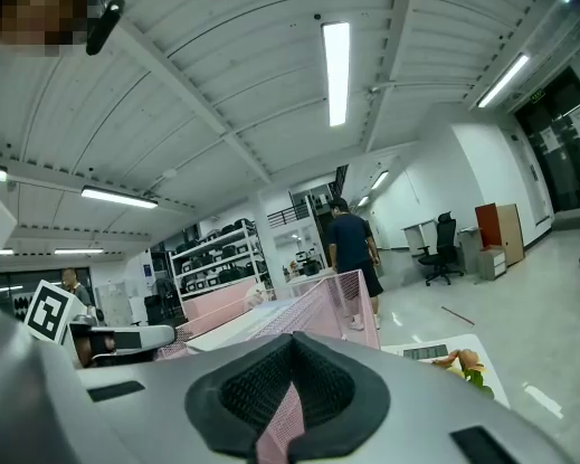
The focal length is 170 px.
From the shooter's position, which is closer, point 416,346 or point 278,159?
point 416,346

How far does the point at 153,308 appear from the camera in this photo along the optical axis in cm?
368.1

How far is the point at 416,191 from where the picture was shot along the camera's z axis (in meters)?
3.46

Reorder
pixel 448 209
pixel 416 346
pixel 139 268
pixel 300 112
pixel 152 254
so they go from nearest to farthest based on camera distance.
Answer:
pixel 416 346
pixel 300 112
pixel 448 209
pixel 139 268
pixel 152 254

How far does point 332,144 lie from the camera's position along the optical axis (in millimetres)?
2938

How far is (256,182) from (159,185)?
71.66 inches

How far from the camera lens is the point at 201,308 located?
34.6 centimetres

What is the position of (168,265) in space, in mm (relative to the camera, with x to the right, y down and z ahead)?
(-5081, 1298, 6080)

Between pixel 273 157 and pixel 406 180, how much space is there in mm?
3324

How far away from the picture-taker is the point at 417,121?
2.48 metres

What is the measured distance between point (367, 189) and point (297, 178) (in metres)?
2.87

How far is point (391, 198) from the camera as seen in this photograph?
466.4cm

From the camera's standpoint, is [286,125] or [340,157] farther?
[340,157]

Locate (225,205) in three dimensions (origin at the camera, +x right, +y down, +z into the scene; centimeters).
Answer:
(-140.8, -59.8, 356.1)

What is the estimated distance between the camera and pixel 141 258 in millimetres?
4996

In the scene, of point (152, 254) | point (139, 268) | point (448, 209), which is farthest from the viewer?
point (152, 254)

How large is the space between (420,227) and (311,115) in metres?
3.35

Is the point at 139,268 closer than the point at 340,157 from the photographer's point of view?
No

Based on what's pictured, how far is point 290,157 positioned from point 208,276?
9.135ft

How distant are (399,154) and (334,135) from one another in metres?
2.22

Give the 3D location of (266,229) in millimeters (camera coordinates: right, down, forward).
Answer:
(-461, -47, 3295)

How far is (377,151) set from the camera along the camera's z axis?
9.890 ft

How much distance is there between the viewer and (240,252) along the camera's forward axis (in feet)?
9.95
